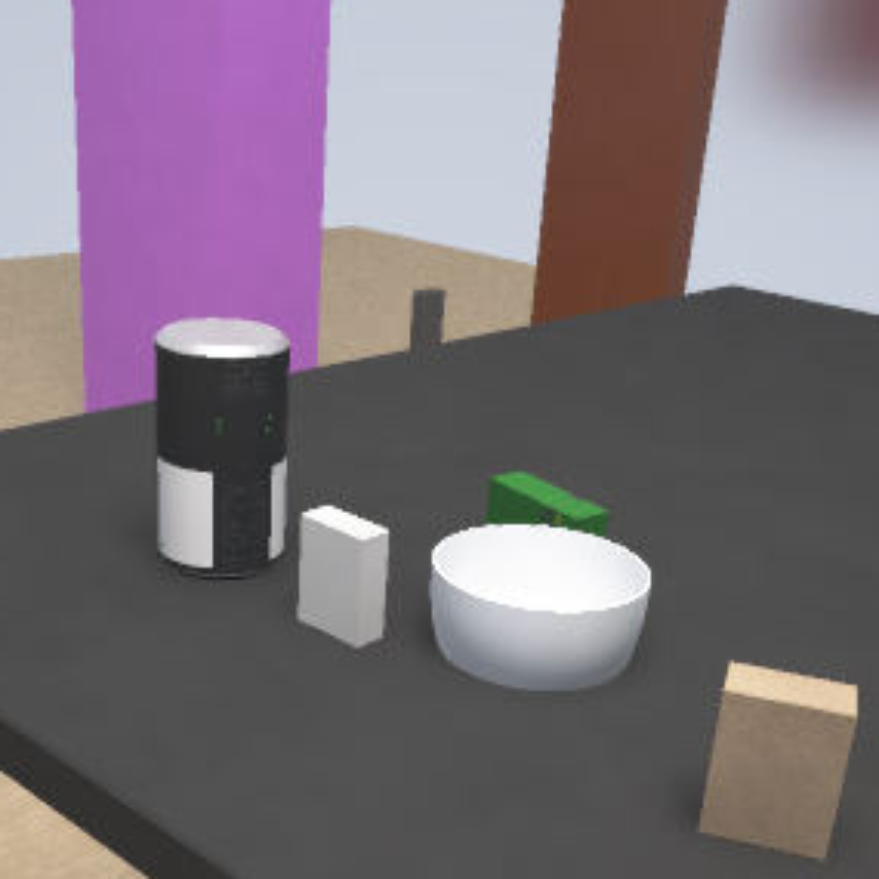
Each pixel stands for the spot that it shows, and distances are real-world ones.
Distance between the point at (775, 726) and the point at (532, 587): 22 centimeters
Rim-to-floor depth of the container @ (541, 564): 4 centimeters
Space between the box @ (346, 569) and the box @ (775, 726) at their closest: 18 centimeters
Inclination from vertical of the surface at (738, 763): 0°
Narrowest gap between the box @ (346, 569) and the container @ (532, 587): 2 centimeters
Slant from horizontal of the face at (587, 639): 86°
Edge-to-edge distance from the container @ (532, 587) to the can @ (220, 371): 10 centimeters
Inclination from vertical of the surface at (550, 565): 6°
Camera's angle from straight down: 73°
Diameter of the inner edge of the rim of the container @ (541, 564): 10 centimeters
